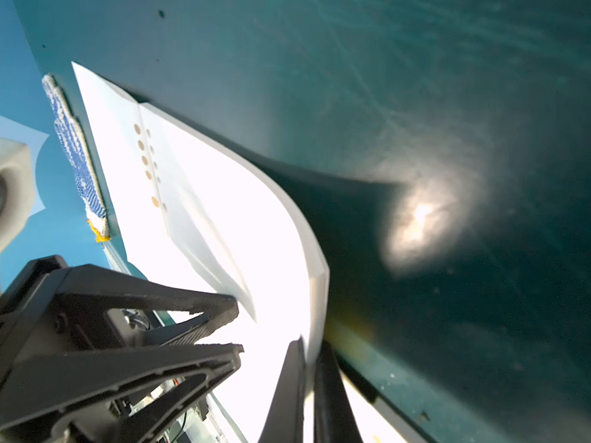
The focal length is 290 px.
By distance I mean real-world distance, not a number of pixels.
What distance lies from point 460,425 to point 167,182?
15.8cm

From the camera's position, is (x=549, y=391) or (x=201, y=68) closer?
(x=549, y=391)

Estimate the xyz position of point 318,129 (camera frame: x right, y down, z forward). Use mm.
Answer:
(6, -24, 77)

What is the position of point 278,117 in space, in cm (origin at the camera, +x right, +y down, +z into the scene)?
(-0.5, -2.9, 8.5)

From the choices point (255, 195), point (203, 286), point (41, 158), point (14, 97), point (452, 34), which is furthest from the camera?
point (41, 158)

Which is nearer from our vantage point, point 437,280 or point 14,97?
point 437,280

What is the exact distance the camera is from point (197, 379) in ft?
0.410

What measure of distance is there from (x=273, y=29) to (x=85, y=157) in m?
0.362

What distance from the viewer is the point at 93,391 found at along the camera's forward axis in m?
0.097

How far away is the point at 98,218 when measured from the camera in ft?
1.379

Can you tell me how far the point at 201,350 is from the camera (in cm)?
11.8

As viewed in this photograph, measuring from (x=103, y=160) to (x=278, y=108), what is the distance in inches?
9.72

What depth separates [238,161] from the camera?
0.332 feet

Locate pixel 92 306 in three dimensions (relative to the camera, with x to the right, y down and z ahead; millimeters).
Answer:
(-91, 35, 130)

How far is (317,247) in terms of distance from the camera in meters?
0.091

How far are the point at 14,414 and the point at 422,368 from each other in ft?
0.390

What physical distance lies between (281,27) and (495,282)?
0.246 feet

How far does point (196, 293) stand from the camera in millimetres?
142

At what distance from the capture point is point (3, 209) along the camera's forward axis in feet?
0.285

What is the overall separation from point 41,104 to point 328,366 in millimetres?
561

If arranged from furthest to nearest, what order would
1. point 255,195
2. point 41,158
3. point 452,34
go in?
point 41,158, point 255,195, point 452,34

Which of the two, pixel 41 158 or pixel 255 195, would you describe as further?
pixel 41 158

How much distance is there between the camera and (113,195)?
282 mm
